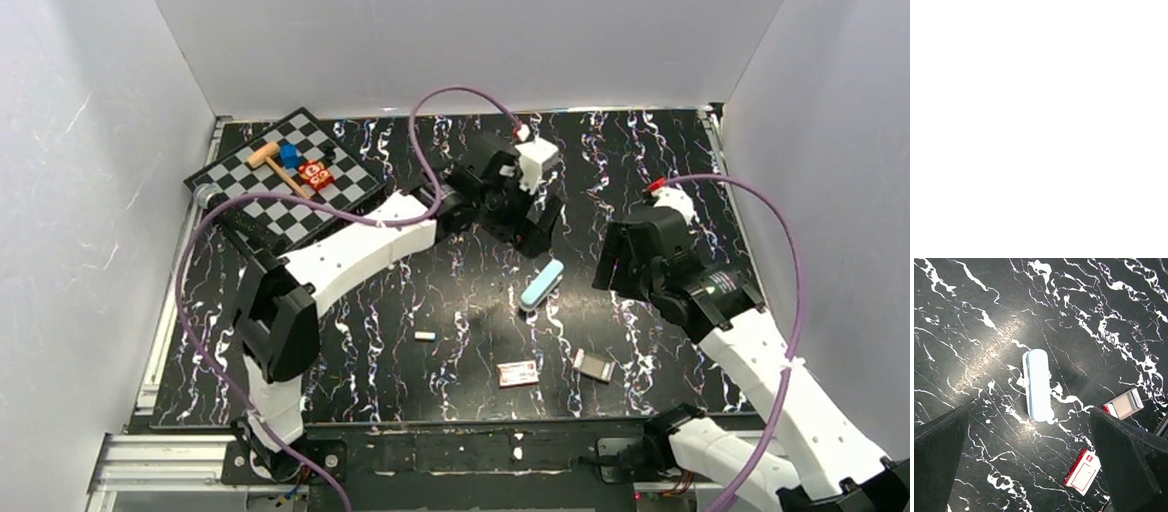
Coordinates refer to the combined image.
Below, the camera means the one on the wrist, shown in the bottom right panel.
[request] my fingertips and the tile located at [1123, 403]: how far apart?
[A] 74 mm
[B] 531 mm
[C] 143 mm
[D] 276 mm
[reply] D
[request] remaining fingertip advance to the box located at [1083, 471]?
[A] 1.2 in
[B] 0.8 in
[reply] A
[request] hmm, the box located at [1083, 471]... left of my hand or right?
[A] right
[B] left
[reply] A
